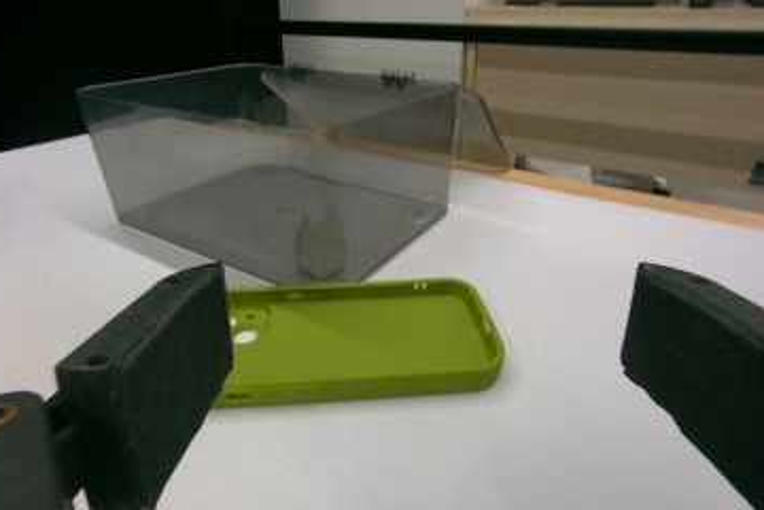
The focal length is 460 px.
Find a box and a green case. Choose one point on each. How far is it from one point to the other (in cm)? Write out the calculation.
Box: at (266, 168), depth ≈ 23.9 cm
Green case: at (361, 343), depth ≈ 23.3 cm
Difference in the image plane ≈ 10.2 cm
Depth difference = 23.9 - 23.3 = 0.6 cm
Total distance = √(difference in the image plane² + depth difference²) = √(10.2² + 0.6²) = 10.2 cm
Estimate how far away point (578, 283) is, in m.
0.282
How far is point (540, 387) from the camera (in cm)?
20.7
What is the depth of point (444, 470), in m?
0.173
